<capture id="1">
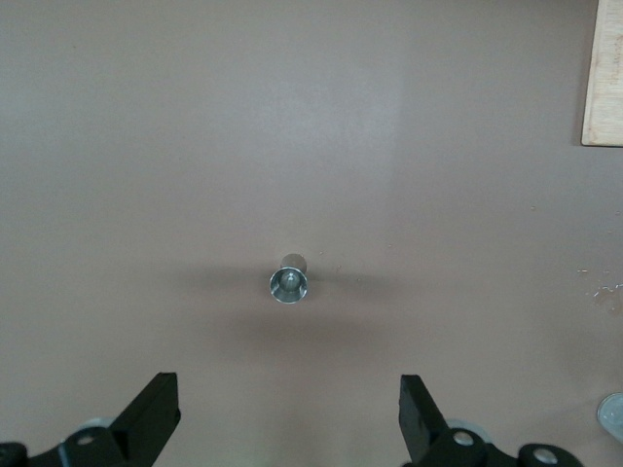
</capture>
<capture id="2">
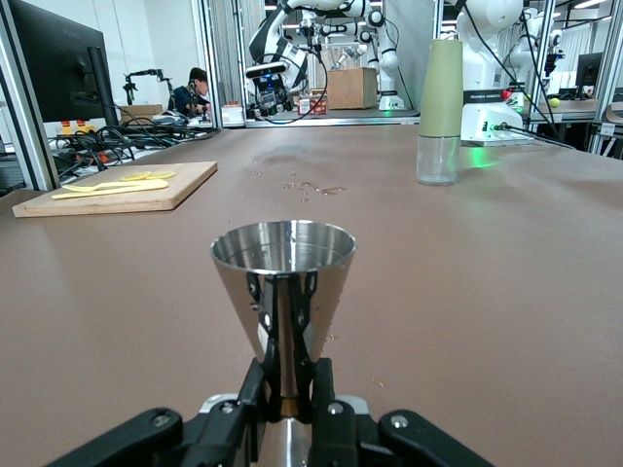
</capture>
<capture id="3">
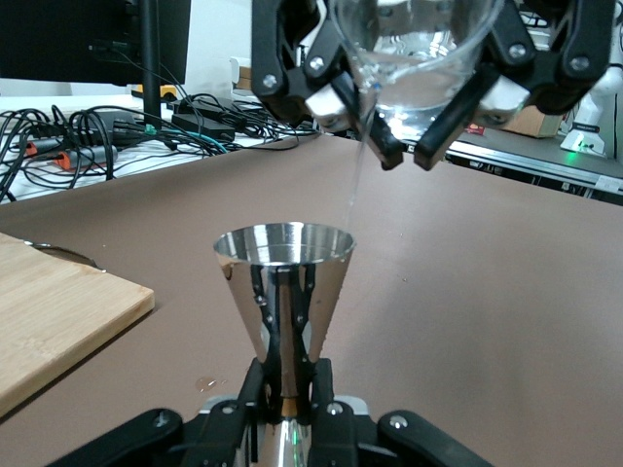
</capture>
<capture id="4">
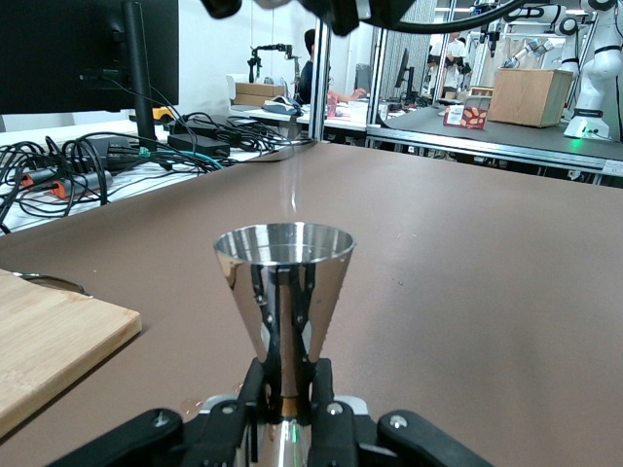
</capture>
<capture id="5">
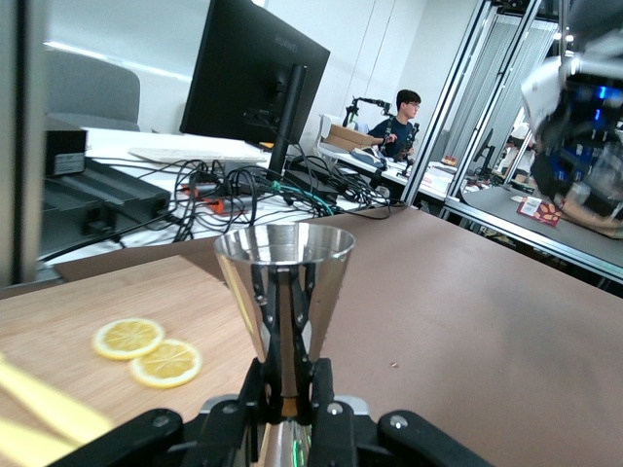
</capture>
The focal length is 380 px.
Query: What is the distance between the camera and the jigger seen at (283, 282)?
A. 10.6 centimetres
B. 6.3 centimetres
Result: A
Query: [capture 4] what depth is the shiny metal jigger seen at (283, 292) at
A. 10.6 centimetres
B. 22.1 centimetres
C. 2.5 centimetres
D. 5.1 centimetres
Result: A
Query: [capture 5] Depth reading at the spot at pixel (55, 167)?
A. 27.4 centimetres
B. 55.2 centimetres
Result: B
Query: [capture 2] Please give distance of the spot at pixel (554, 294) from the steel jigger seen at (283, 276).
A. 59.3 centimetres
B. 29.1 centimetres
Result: B
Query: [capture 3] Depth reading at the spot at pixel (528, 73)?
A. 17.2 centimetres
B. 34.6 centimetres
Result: A
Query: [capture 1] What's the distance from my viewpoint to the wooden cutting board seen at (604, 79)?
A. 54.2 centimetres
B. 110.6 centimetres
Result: A
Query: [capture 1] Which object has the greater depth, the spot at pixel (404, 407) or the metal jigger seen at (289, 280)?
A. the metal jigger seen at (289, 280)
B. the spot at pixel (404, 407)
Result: A
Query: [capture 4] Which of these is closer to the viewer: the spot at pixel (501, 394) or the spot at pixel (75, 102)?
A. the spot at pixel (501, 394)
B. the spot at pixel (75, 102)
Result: A
